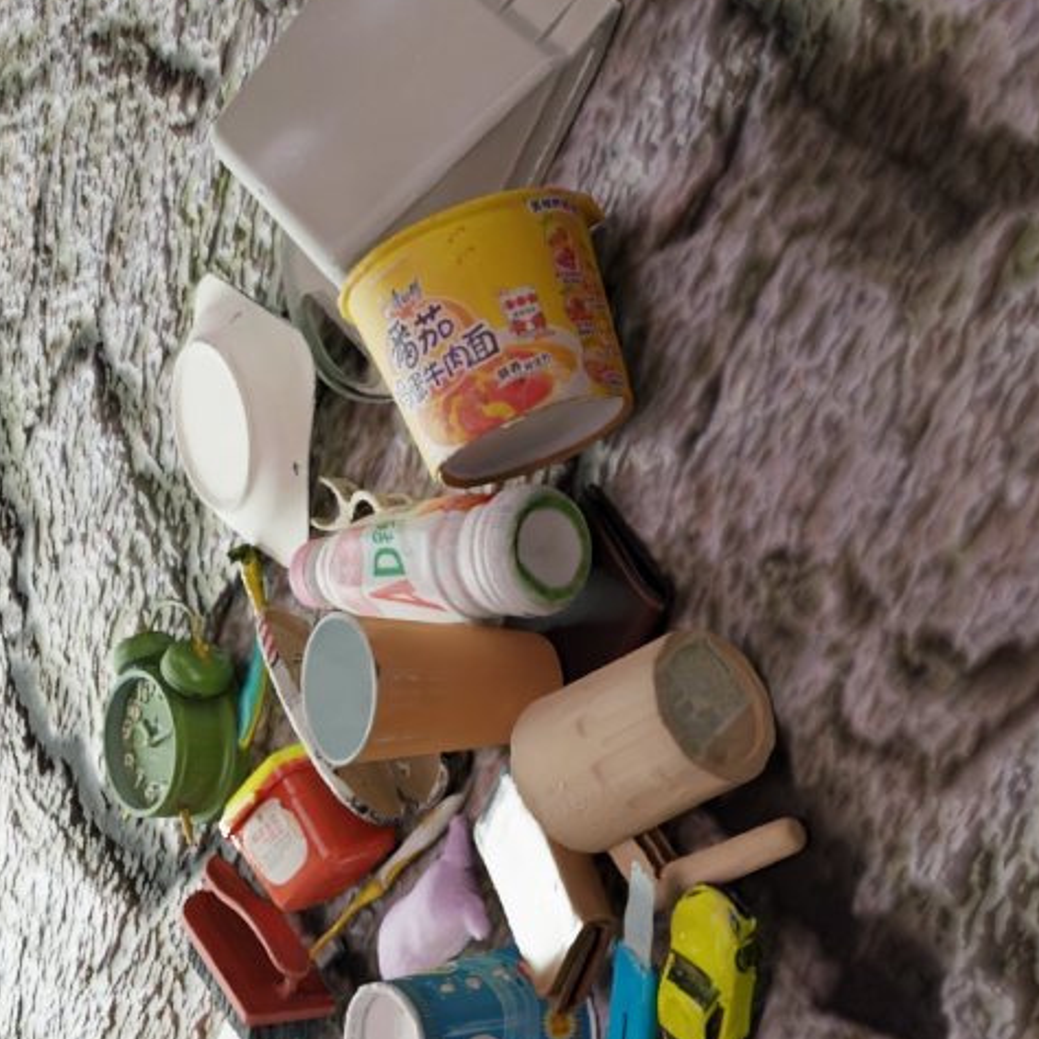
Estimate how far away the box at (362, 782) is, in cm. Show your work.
Edges: (254, 613), (437, 801)
Actual span ≈ 15.4 cm
Span in pixels = √((437 - 254)² + (801 - 613)²) = 262 px
Focal length ≈ 2010 px
Distance from the camera = focal length · actual span / span in pixels = 2010 · 15.4 / 262 = 118.1 cm
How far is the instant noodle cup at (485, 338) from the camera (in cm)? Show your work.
Edges: (341, 313), (601, 209)
Actual span ≈ 14.3 cm
Span in pixels = √((601 - 341)² + (313 - 209)²) = 280 px
Distance from the camera = focal length · actual span / span in pixels = 2010 · 14.3 / 280 = 102.7 cm
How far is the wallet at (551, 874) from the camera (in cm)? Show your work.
Edges: (502, 768), (588, 987)
Actual span ≈ 12.3 cm
Span in pixels = √((588 - 502)² + (987 - 768)²) = 235 px
Distance from the camera = focal length · actual span / span in pixels = 2010 · 12.3 / 235 = 105.2 cm
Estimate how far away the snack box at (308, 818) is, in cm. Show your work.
Edges: (242, 784), (359, 884)
Actual span ≈ 9.4 cm
Span in pixels = √((359 - 242)² + (884 - 784)²) = 154 px
Distance from the camera = focal length · actual span / span in pixels = 2010 · 9.4 / 154 = 122.7 cm
